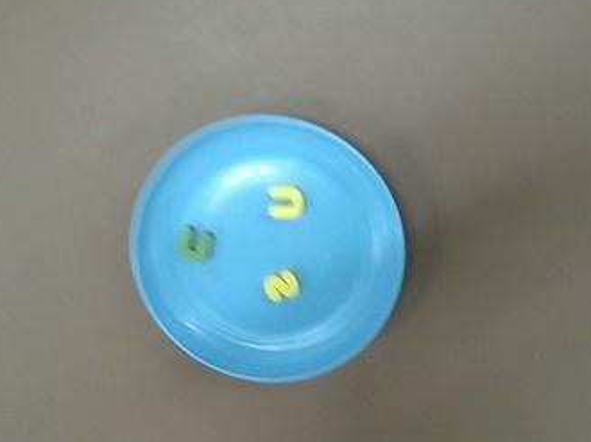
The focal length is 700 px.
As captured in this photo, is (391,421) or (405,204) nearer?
(405,204)

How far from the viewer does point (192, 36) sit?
49.3 centimetres

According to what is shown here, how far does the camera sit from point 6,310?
0.548 m

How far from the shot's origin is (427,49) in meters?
0.484

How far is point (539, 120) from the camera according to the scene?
0.489 metres

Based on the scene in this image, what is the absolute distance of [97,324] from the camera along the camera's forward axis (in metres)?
0.545

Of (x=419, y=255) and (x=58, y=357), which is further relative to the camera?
(x=58, y=357)

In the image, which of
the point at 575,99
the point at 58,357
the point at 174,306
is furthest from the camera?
the point at 58,357

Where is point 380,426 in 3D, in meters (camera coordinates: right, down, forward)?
(0.067, 0.161, 0.546)

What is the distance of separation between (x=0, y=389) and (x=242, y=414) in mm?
199

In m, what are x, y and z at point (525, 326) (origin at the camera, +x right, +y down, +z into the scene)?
(0.172, 0.079, 0.520)

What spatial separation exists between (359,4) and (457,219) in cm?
16.9

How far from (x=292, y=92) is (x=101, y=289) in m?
0.212

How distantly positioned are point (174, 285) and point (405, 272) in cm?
17.3

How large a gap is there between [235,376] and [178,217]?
0.135 metres

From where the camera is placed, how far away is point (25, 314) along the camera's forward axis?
0.548 meters

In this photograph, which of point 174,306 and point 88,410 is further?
point 88,410

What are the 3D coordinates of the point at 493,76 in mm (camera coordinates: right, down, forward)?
(139, -102, 485)

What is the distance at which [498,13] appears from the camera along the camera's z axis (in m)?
0.476

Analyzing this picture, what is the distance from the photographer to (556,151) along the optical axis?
1.615 feet

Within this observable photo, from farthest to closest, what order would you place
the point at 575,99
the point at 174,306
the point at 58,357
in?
the point at 58,357 → the point at 174,306 → the point at 575,99

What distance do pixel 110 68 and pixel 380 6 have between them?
0.199m

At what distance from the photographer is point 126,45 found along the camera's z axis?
0.498 metres
